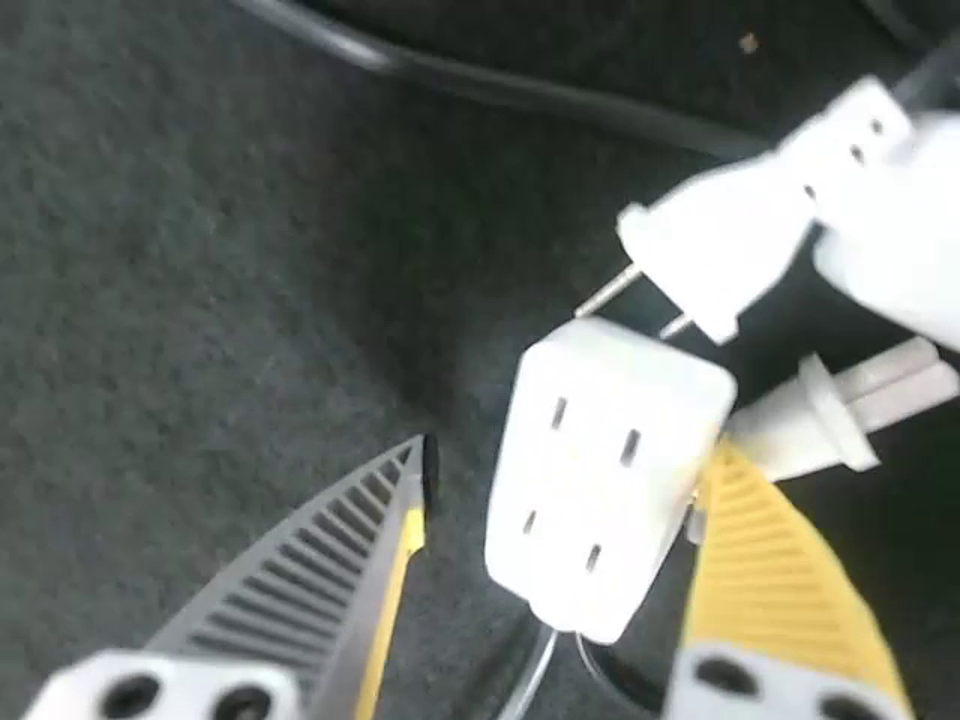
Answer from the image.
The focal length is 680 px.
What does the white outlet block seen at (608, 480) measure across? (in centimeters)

roughly 3.3cm

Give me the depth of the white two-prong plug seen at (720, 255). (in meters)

roughly 0.103m

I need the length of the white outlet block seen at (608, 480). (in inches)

roughly 2.1in

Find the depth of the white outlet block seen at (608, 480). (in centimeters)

roughly 11.5cm

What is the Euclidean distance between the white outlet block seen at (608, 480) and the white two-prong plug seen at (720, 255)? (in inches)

roughly 1.6in

